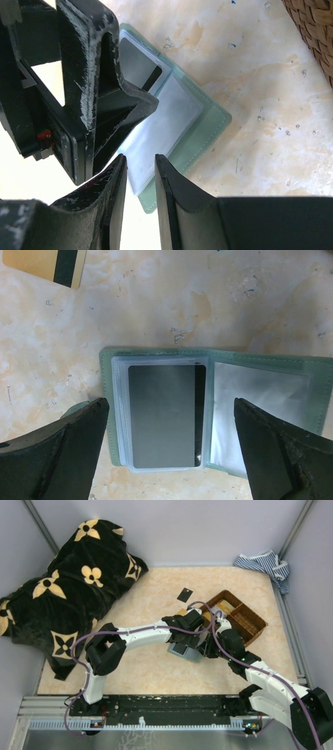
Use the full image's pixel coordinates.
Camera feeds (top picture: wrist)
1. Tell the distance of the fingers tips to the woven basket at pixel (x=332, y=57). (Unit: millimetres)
121 millimetres.
